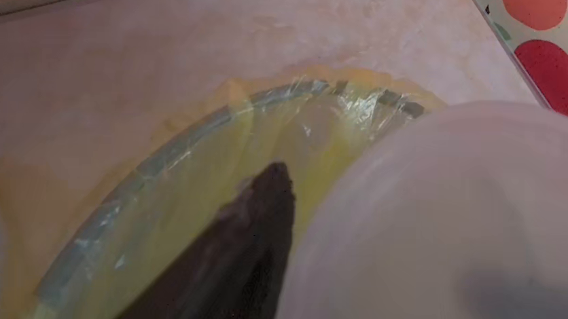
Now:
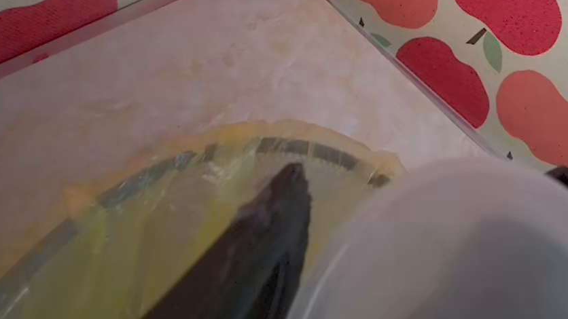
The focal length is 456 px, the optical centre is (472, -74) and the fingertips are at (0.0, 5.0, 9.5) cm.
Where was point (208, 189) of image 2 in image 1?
[333, 120]
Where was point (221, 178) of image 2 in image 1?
[344, 114]
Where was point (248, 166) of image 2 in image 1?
[368, 112]
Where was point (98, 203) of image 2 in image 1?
[250, 101]
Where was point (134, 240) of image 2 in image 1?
[270, 142]
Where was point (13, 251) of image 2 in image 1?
[186, 117]
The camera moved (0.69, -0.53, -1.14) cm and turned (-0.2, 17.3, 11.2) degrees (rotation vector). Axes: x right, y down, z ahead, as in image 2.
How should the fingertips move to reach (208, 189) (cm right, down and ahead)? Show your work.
Same point in image 1: (333, 120)
Lens distortion: small
Corrected for the turn = (333, 120) rotated by (0.2, -17.3, -11.2) degrees = (213, 186)
Shift in x = 213 − 208 = 5 px, too small to triangulate
Estimated depth ≈ 22.6 cm
Right of the camera ≈ -13.1 cm
Down from the camera ≈ 12.2 cm
From the fingertips = (right, down, depth) − fingertips = (-13.1, 12.2, 22.6) − (0.0, 5.0, 9.5) = (-13.1, 7.2, 13.1) cm
Would closing now pinch that exact spot? no
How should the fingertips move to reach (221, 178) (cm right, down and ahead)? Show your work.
Same point in image 1: (344, 114)
Lens distortion: small
Corrected for the turn = (344, 114) rotated by (0.2, -17.3, -11.2) degrees = (225, 175)
Shift in x = 225 − 221 = 4 px, too small to triangulate
Estimated depth ≈ 23.0 cm
Right of the camera ≈ -12.7 cm
Down from the camera ≈ 12.0 cm
From the fingertips = (right, down, depth) − fingertips = (-12.7, 12.0, 23.0) − (0.0, 5.0, 9.5) = (-12.7, 7.0, 13.5) cm
Would closing now pinch that exact spot? no
